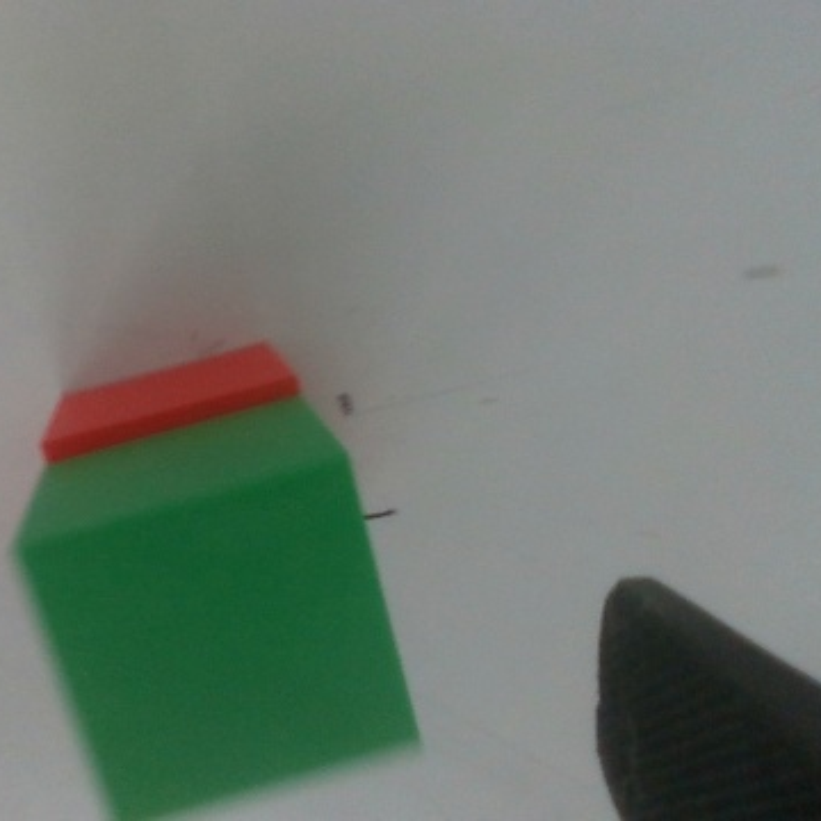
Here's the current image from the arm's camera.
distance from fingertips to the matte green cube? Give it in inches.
1.3
